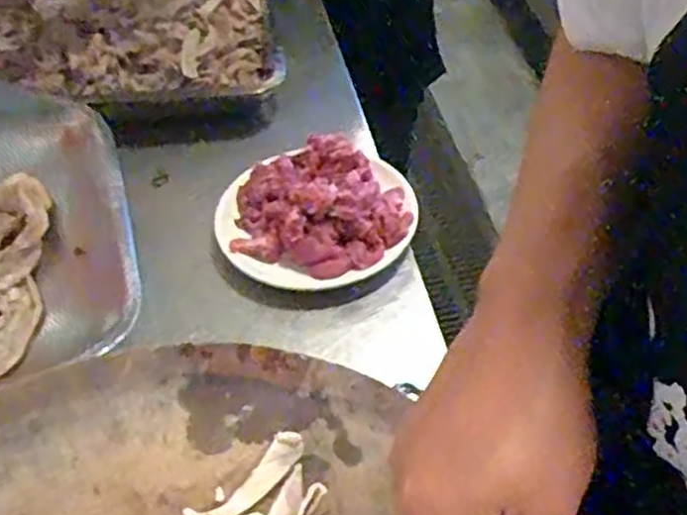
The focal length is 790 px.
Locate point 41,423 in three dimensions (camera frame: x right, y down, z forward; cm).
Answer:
(-17.3, 9.5, 45.7)

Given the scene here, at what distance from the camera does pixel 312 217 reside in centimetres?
61.5

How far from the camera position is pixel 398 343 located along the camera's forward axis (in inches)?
24.79

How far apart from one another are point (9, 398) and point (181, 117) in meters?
0.346

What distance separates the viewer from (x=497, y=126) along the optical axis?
6.851 feet

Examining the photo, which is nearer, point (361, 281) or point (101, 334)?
point (101, 334)

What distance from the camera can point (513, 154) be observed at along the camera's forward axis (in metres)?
2.110

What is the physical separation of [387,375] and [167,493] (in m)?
0.244

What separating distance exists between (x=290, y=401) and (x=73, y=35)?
45.4cm

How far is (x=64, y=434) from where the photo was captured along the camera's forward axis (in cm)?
45.2

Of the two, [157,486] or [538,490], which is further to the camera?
[157,486]

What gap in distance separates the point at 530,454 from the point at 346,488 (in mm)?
160

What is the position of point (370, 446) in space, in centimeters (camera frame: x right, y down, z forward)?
(1.5, 10.6, 43.9)

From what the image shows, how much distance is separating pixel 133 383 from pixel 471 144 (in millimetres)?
1737

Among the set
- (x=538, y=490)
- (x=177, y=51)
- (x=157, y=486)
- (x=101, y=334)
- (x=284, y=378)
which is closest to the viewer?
(x=538, y=490)

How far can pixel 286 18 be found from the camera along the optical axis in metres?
0.873

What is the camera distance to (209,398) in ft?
1.530

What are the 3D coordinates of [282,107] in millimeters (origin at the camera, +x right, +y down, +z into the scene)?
(-59, -146, 772)

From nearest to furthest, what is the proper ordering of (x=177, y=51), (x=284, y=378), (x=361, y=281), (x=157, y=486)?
(x=157, y=486) → (x=284, y=378) → (x=361, y=281) → (x=177, y=51)

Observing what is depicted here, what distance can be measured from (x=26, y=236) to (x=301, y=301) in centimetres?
21.8

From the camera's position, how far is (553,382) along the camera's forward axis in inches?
11.46

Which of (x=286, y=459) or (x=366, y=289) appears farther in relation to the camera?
(x=366, y=289)

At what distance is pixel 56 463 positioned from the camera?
1.441 feet
